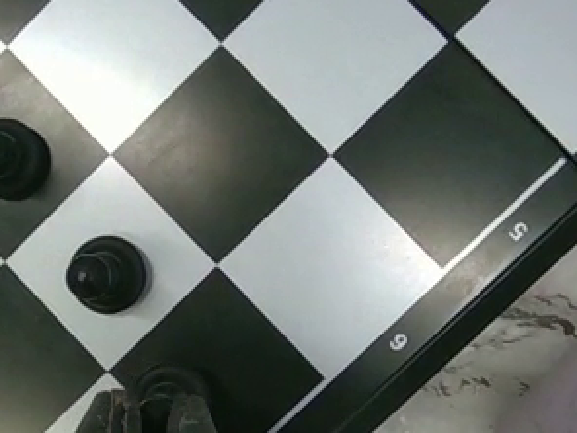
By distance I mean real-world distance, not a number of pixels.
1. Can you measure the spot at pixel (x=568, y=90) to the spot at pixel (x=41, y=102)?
~4.1 inches
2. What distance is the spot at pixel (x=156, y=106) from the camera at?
Maybe 6.8 inches.
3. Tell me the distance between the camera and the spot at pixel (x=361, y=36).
It's about 6.9 inches away.
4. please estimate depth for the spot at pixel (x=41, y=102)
Roughly 6.8 inches.
